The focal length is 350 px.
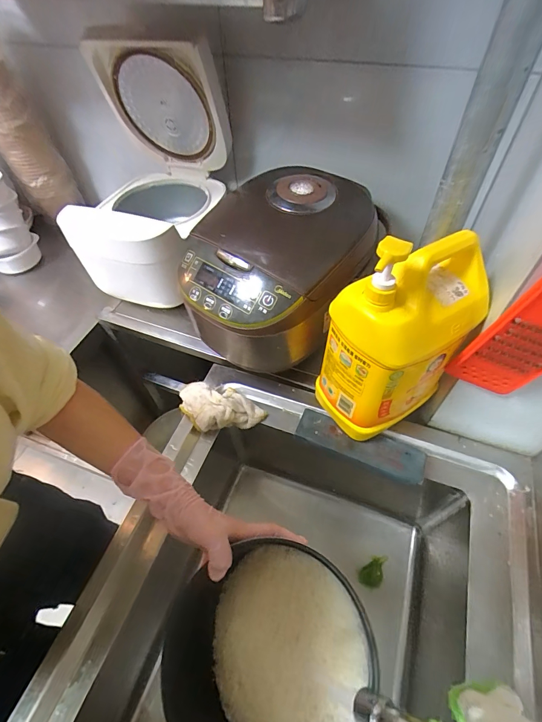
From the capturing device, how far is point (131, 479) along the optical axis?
0.400m

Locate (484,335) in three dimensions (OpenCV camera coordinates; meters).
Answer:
(0.252, -0.030, 0.411)

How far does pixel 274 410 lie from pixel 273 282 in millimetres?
241

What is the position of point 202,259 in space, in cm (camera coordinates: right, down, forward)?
(-10.3, -15.4, 52.6)

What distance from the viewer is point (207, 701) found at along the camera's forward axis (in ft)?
1.897

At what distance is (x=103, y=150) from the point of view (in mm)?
946

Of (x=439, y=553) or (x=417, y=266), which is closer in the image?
(x=417, y=266)

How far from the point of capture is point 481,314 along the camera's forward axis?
434mm

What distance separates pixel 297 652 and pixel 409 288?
0.411 meters

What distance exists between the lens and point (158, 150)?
79.1 cm

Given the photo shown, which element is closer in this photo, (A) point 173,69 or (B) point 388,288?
(B) point 388,288

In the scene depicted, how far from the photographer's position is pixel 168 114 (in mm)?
716

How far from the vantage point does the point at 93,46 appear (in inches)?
26.01

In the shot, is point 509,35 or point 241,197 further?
point 241,197

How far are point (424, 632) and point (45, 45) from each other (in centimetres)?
151.1

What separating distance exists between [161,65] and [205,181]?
21.3cm

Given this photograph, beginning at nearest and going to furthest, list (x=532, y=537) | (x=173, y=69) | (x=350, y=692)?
(x=350, y=692), (x=532, y=537), (x=173, y=69)

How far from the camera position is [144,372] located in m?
0.927

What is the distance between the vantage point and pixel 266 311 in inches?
18.94

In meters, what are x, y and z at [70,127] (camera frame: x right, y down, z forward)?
(-0.543, -0.631, 0.942)

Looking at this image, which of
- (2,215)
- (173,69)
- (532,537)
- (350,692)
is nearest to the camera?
(350,692)

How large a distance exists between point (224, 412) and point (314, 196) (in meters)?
0.378

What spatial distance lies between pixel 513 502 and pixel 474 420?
128mm
